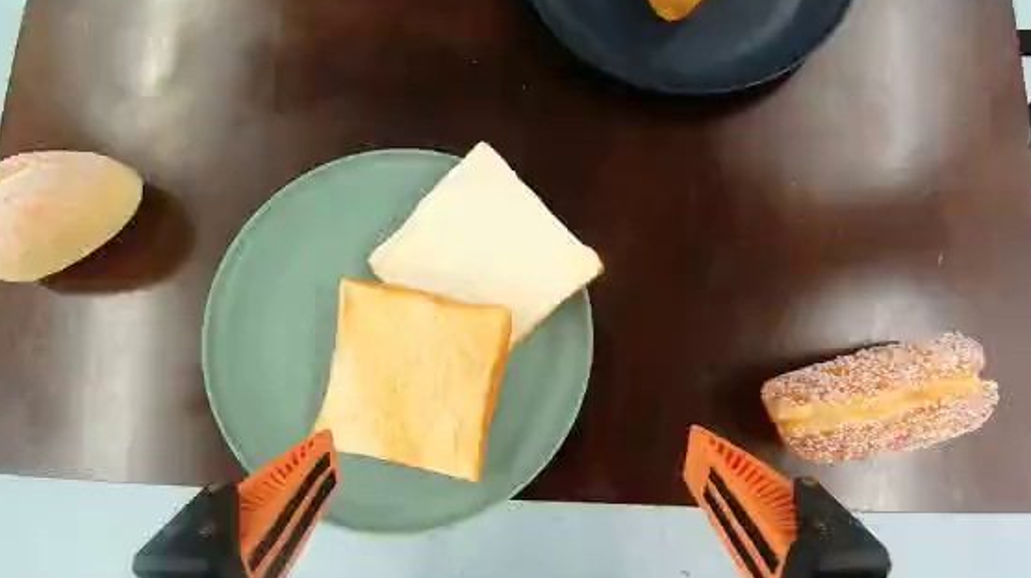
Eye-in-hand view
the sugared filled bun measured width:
0.061m.
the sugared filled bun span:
0.130m.
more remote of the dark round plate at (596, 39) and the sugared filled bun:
The dark round plate.
